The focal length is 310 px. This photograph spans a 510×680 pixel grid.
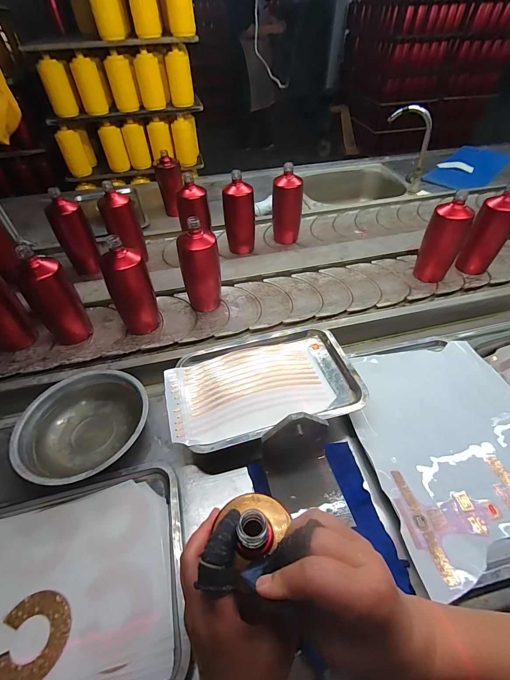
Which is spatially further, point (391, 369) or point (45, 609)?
point (391, 369)

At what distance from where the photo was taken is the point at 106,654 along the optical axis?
346 millimetres

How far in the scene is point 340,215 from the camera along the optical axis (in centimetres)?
102.0

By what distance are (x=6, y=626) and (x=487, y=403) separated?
0.766 metres

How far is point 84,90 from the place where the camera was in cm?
119.1

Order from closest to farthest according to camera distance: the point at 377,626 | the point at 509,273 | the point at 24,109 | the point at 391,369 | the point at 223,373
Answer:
1. the point at 377,626
2. the point at 223,373
3. the point at 391,369
4. the point at 509,273
5. the point at 24,109

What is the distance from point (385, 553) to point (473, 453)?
0.227 metres

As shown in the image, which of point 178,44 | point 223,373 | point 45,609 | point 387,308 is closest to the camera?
point 45,609

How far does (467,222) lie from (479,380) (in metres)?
0.343

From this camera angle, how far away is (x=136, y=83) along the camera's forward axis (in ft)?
3.973

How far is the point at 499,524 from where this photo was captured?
1.371 feet

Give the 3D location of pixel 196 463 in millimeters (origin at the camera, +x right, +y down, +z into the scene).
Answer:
(-92, 195, 488)

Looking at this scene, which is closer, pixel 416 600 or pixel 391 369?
pixel 416 600

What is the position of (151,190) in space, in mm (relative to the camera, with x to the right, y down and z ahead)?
(-418, -600, 1240)

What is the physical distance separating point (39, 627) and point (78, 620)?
0.045 m

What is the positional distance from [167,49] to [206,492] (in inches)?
60.33

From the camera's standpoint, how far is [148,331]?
2.195ft

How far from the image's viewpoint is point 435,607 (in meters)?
0.235

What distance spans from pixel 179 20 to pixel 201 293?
116.3 centimetres

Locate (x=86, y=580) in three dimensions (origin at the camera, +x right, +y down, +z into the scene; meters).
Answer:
(-0.211, 0.303, 0.387)

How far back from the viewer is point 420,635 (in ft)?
0.713

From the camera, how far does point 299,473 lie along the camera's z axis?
0.471 metres

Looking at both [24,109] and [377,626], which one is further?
[24,109]
